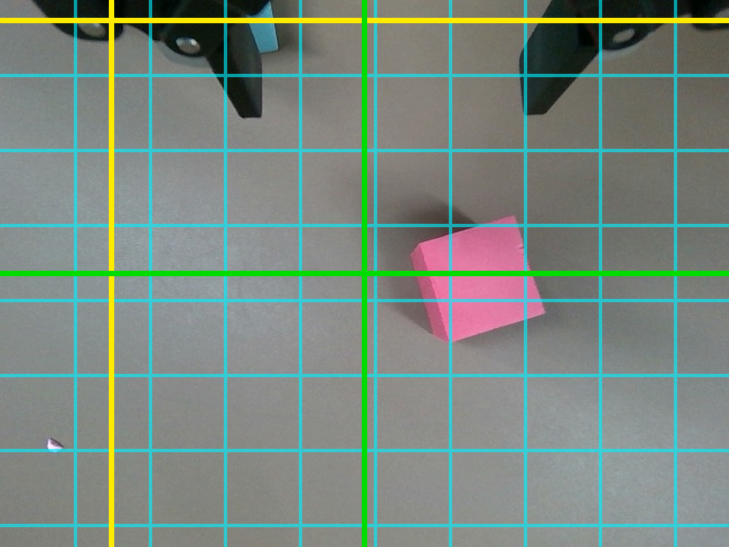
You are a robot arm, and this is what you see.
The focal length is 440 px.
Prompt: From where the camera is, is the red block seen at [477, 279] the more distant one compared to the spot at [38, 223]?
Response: no

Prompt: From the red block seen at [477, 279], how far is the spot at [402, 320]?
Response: ~3.0 in

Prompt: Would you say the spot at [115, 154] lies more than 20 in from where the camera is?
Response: no

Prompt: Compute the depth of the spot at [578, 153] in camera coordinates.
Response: ~12.6 in

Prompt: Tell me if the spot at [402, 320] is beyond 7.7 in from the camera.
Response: yes

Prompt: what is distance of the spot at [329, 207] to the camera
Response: ~12.5 in

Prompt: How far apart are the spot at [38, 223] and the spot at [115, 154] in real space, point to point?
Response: ~2.9 in

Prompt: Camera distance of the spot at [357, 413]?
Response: ~12.0 in

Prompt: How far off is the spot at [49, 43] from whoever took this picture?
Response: ~12.8 in

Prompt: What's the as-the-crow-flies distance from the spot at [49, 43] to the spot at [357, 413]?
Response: ~13.9 in

